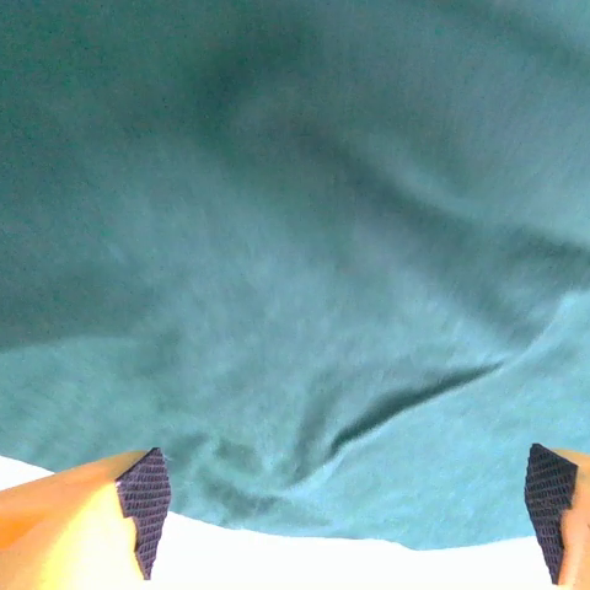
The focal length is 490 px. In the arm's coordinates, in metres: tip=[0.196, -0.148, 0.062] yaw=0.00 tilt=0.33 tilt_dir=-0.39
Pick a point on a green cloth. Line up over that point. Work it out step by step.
Green cloth: pixel (338, 252)
Where the gripper would land: (293, 339)
Error right in the image ~ 0.013 m
Error up in the image ~ 0.024 m
Image right, in the arm's axes = (cos(yaw), sin(yaw)) = (cos(0.00), sin(0.00)) = (1.000, 0.000)
Image up, in the arm's axes = (-sin(yaw), cos(yaw)) = (0.000, 1.000)
Move = error right * image right + error up * image up = 0.013 * (1.000, 0.000) + 0.024 * (0.000, 1.000) = (0.013, 0.024) m
Goal = tip + move = (0.196, -0.148) + (0.013, 0.024) = (0.209, -0.124) m
Length of the move = sqrt(0.013**2 + 0.024**2) = 0.027 m
Lined up before the move (within 0.02 m)? 0.027 >= 0.02, so no
